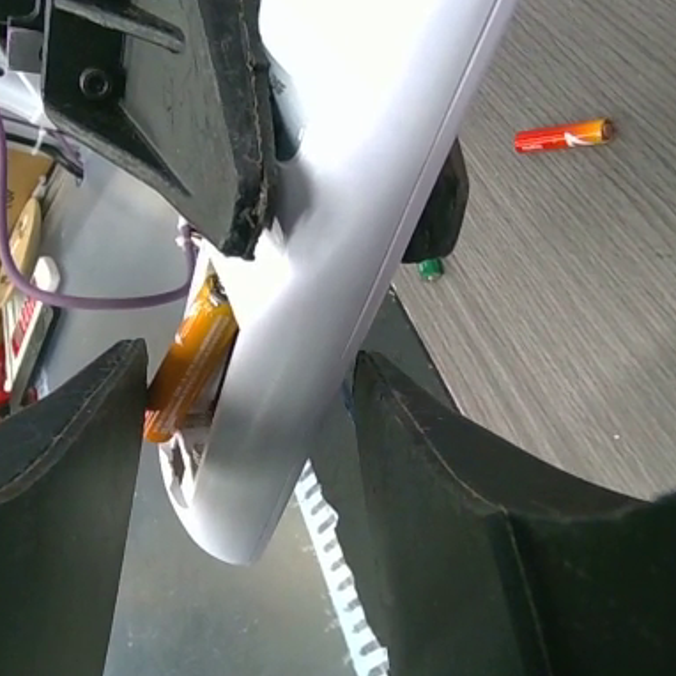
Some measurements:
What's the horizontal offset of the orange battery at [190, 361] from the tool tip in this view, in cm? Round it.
Left by 1 centimeter.
